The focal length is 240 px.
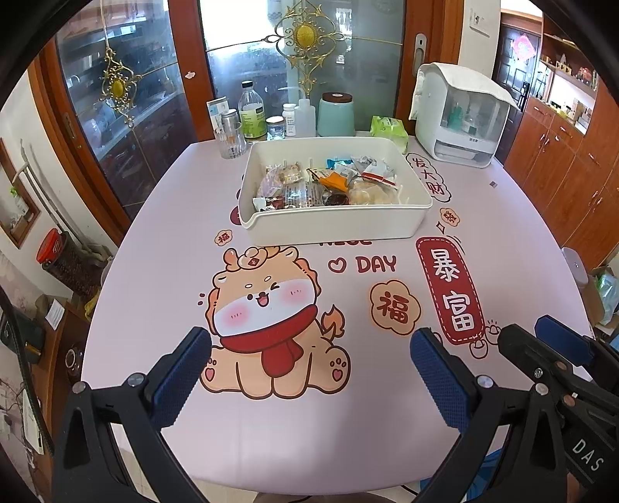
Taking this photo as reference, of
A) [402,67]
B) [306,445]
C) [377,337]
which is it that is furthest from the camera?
[402,67]

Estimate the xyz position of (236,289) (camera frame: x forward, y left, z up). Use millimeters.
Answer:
(363, 113, -43)

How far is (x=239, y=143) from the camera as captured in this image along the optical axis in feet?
2.031

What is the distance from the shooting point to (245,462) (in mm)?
213

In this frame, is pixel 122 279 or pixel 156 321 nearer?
pixel 156 321

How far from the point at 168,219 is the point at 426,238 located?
1.803 feet

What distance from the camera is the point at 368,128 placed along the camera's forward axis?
71.9cm

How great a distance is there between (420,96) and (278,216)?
1.986 feet

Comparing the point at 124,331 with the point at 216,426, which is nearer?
the point at 216,426

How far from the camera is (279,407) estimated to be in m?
0.260

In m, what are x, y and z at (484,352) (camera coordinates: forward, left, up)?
(0.278, -0.278, -0.142)

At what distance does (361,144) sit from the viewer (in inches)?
19.24

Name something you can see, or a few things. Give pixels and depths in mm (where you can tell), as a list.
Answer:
- white covered rack (460, 120): 476 mm
- mint canister (337, 114): 571 mm
- green tissue pack (389, 132): 559 mm
- glass (230, 143)
- white rectangular bin (333, 224): 368 mm

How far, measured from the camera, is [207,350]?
10.2 centimetres

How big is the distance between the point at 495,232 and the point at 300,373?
1.676 ft

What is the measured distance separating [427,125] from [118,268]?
87.3cm

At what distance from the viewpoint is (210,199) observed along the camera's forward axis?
499 millimetres

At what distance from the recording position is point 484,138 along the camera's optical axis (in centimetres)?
48.3
